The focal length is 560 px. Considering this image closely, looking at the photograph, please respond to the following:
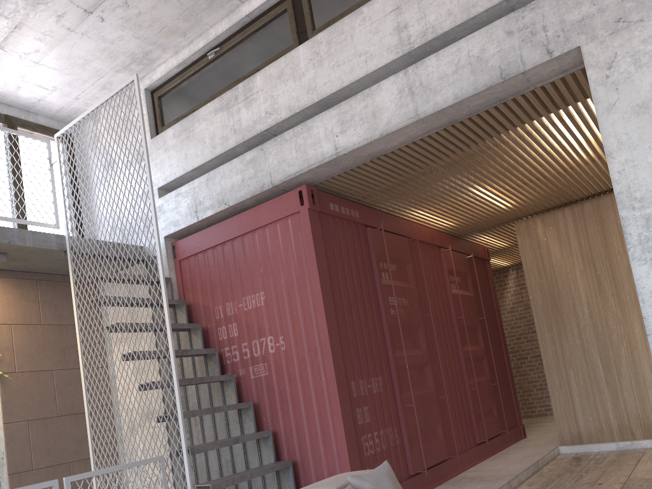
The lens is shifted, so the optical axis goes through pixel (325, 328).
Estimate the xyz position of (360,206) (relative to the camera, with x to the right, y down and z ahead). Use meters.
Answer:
(0.36, -1.29, 5.90)

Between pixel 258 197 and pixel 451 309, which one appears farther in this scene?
pixel 451 309

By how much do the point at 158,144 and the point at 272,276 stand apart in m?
2.19

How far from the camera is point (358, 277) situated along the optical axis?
18.4 ft

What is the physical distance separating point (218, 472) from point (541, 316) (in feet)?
15.5

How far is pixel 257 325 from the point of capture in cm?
548

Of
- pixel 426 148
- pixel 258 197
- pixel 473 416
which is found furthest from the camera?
pixel 473 416

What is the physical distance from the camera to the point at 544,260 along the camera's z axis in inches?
297

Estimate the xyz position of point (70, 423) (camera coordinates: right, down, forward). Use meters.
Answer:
(-2.77, 1.03, 6.07)

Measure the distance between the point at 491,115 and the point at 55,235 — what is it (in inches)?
165

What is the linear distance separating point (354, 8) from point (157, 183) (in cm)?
278

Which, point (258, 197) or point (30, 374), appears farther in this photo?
point (30, 374)

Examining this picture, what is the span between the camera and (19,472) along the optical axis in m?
5.55

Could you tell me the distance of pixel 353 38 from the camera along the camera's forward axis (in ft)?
15.4

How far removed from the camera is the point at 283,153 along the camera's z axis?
16.8ft

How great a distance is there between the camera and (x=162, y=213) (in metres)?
6.14

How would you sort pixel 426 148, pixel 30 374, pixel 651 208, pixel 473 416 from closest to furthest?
pixel 651 208, pixel 426 148, pixel 30 374, pixel 473 416

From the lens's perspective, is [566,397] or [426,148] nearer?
[426,148]

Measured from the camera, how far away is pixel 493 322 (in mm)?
8694

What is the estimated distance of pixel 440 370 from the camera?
6.77 m

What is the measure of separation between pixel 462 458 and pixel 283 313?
9.94ft

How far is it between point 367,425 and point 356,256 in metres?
1.71

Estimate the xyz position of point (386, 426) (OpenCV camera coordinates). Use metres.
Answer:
(0.59, 0.97, 5.50)
